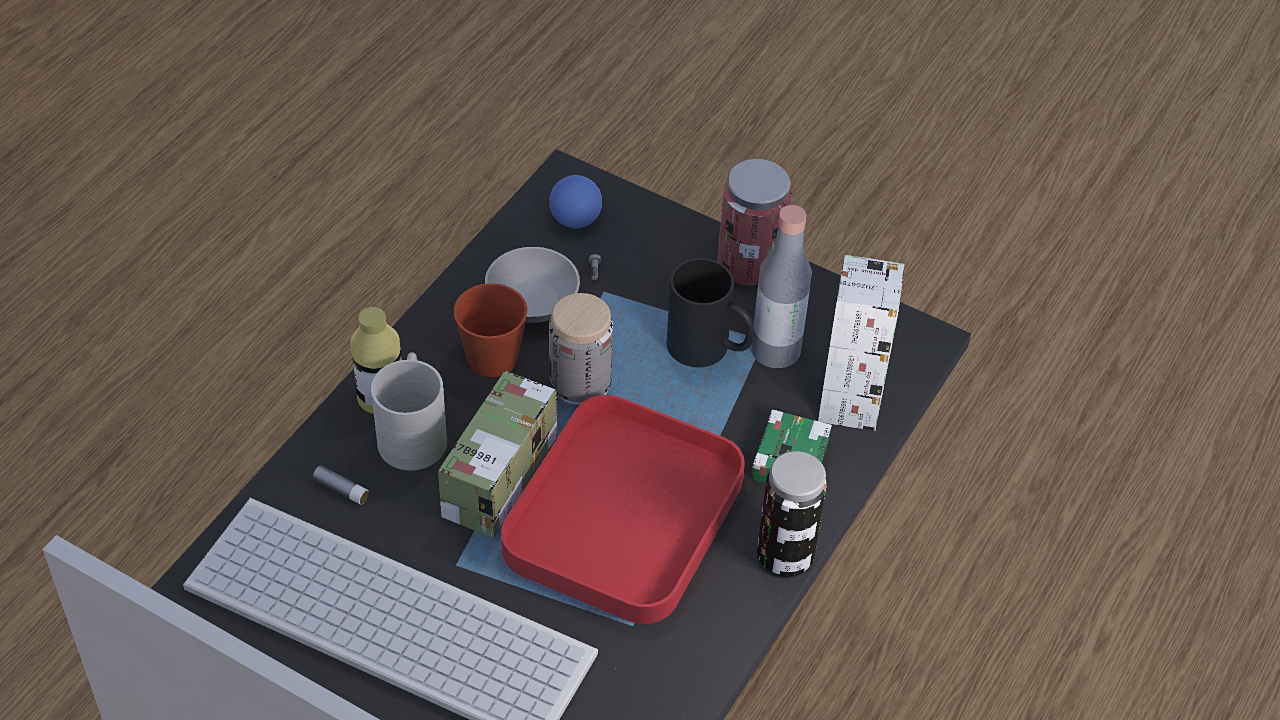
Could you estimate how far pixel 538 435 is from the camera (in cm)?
221.2

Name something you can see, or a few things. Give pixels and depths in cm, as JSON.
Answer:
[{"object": "box", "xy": [861, 341], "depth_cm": 219.1}, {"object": "jar", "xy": [580, 348], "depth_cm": 223.3}]

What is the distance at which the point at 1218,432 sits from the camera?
3.257 m

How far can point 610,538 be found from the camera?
219.0cm

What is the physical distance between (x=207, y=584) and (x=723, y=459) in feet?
1.944

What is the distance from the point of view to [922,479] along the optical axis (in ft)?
10.421

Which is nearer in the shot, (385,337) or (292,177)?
(385,337)

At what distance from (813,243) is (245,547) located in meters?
1.599

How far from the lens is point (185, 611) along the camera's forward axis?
189.4 cm

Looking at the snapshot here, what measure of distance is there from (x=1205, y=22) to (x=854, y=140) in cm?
81.2

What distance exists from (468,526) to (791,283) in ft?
1.501

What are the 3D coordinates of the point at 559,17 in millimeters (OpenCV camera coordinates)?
(-158, -674, 3888)

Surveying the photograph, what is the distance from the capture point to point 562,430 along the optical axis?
224.9 cm

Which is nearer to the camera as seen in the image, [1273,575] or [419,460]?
[419,460]

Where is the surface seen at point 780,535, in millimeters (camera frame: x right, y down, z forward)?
(150, 187, 2107)

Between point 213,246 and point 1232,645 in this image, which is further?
point 213,246

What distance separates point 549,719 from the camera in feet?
6.656

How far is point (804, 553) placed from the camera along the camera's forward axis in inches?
84.02
